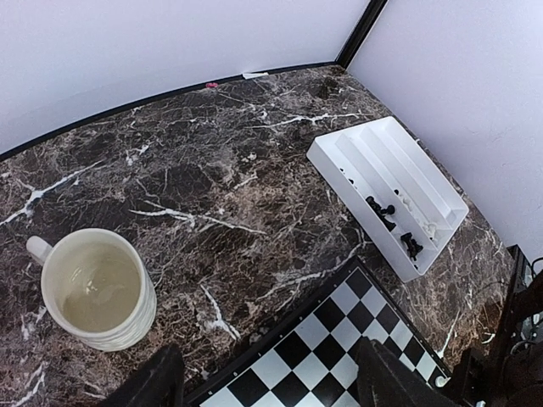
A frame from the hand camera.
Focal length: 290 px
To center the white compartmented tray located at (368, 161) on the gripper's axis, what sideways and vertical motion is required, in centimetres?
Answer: Go 17.0 cm right and 3.5 cm down.
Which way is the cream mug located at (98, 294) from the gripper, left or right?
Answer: Confirmed: left.
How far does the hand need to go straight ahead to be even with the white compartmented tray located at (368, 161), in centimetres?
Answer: I'd say 39.3 cm.
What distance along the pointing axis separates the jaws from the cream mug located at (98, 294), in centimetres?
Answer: Approx. 13.3 cm.
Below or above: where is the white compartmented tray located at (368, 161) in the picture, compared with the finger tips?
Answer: The white compartmented tray located at (368, 161) appears above the finger tips in the picture.
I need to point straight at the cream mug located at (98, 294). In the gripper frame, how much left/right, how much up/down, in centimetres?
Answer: Go 17.3 cm left and 10.1 cm down.
